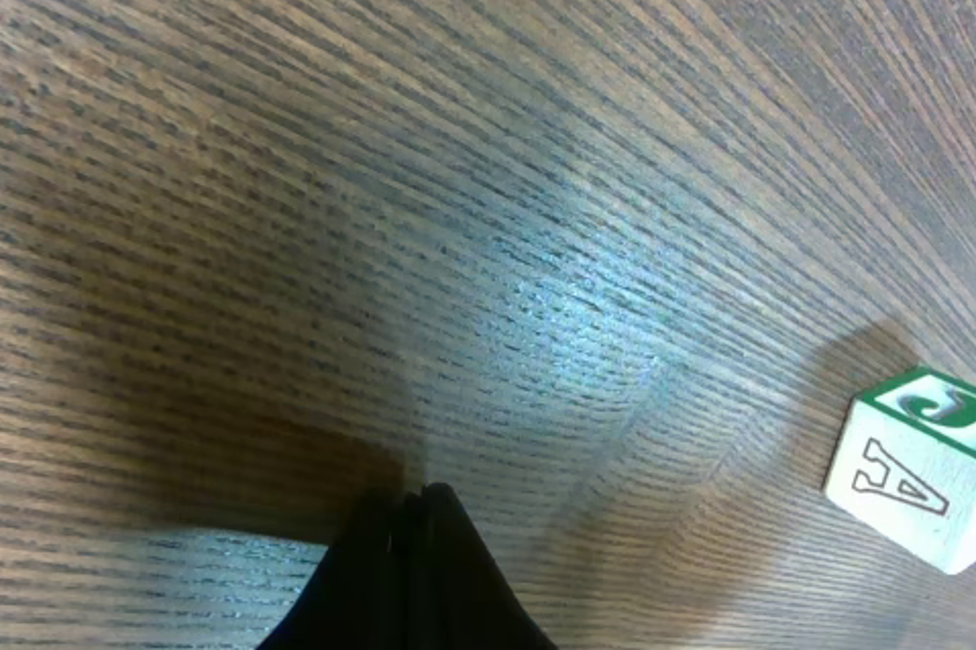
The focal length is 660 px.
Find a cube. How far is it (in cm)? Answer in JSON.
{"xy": [944, 455], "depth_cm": 14.0}
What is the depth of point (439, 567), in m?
0.069
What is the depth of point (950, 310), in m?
0.164
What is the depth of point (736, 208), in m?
0.109
